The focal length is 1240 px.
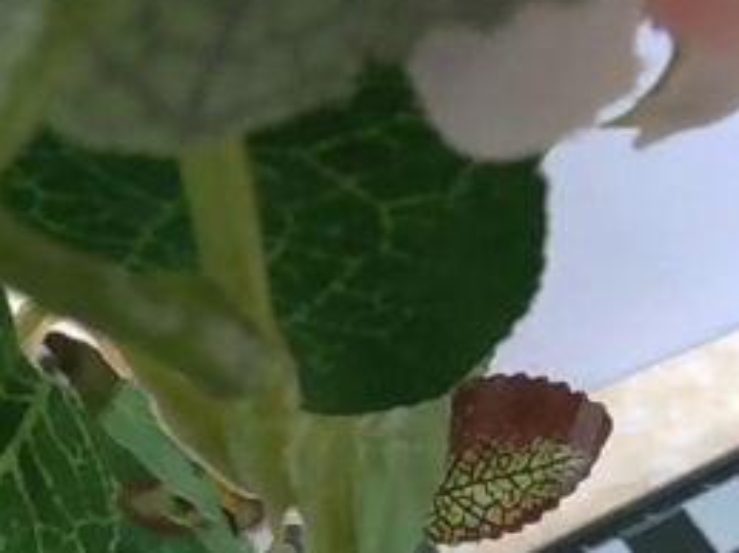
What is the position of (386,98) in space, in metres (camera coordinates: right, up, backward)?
(0.001, 0.010, -0.071)

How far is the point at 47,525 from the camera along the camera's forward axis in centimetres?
11.6

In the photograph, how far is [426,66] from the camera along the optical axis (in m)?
0.068

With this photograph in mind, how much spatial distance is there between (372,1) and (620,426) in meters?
0.662

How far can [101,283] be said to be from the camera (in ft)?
0.269

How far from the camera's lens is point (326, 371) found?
9.0cm

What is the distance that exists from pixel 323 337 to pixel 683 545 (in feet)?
1.867

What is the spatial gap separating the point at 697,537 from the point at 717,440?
7.9 centimetres

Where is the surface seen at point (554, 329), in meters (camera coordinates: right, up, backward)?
(0.102, -0.030, -0.682)

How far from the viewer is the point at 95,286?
0.082m

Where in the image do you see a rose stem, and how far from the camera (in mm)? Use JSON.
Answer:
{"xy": [226, 263], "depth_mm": 81}

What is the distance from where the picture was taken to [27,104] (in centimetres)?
6.9

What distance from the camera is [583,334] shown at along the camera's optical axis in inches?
27.26

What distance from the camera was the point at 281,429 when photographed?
96mm

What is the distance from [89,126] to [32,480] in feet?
0.179

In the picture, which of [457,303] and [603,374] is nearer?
[457,303]
